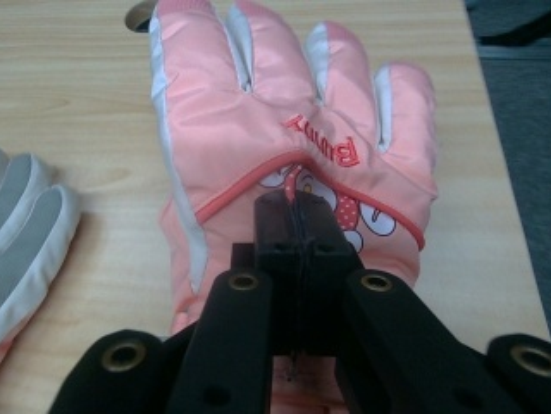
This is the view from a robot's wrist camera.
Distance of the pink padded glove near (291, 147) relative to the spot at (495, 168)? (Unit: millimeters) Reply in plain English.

The 3D distance between the spot at (495, 168) and the pink padded glove near (291, 147) comes to 158 mm.

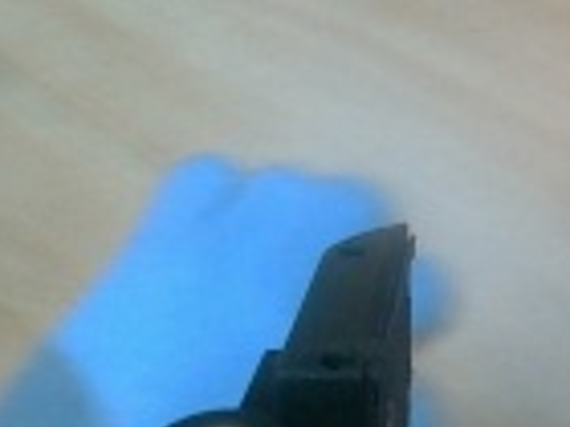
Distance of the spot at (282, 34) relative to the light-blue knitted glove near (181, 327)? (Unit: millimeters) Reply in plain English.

The 3D distance between the light-blue knitted glove near (181, 327) and the spot at (282, 34) comes to 93 mm.

